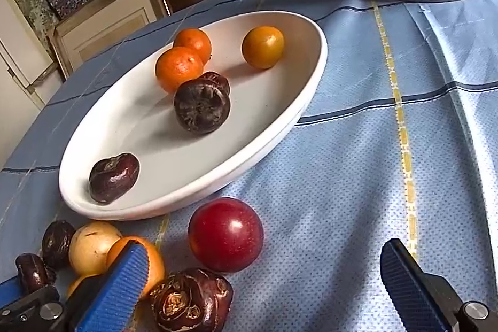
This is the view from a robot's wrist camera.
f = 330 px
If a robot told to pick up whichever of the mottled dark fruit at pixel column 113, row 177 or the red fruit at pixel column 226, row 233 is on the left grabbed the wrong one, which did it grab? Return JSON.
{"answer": "the red fruit"}

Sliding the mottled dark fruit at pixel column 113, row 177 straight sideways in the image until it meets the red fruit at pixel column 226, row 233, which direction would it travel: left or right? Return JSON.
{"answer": "right"}

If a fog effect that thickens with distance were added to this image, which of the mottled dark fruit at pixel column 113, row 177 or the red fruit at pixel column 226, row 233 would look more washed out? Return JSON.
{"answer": "the mottled dark fruit"}

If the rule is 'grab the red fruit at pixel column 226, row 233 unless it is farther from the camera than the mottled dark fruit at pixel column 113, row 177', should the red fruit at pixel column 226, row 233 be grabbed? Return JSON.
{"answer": "yes"}

